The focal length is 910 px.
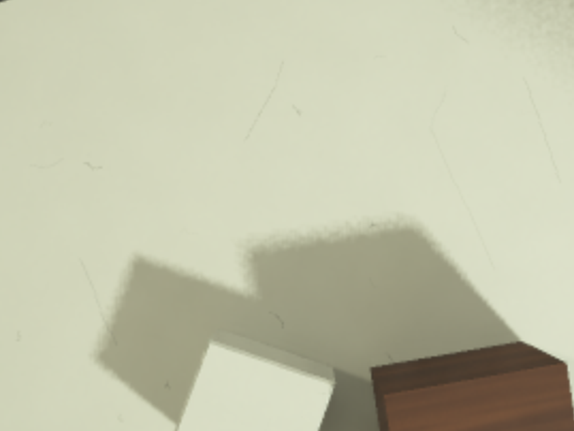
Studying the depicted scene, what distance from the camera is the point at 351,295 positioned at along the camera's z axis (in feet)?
0.920

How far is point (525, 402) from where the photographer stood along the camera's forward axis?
0.755 feet

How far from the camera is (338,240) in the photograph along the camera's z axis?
28.1cm

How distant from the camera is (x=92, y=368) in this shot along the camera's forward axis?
0.281 m

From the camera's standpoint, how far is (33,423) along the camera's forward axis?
0.281 m

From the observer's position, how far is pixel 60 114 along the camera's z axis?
283mm

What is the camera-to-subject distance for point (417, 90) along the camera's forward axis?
28.1 centimetres

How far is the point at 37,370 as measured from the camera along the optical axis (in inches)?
11.09
